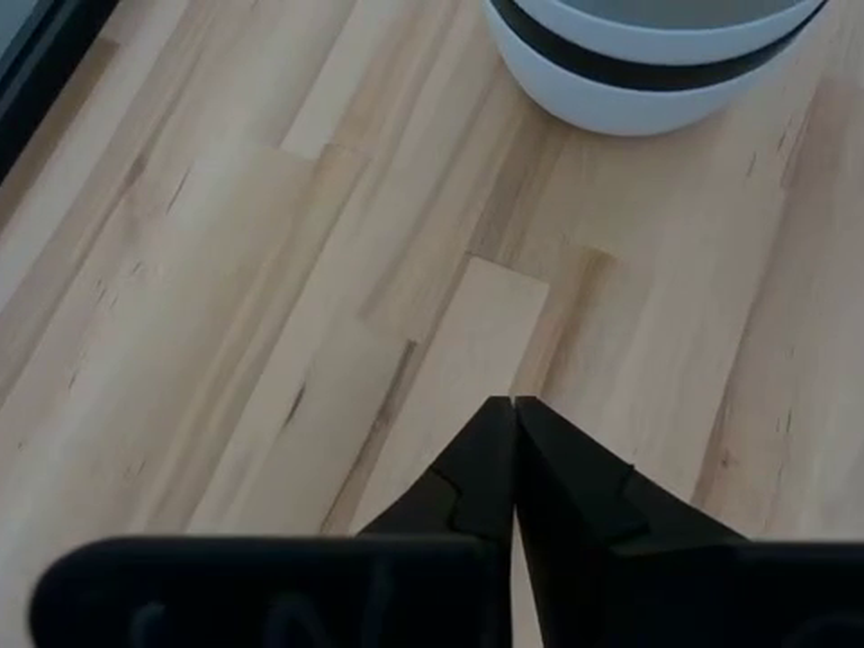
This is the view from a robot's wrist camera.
The off-center distance of the white bowl at (641, 44) from the gripper centerline is 5 cm to the right.
The along-axis distance from the fingertips to the white bowl at (641, 44) works out to 14 cm.
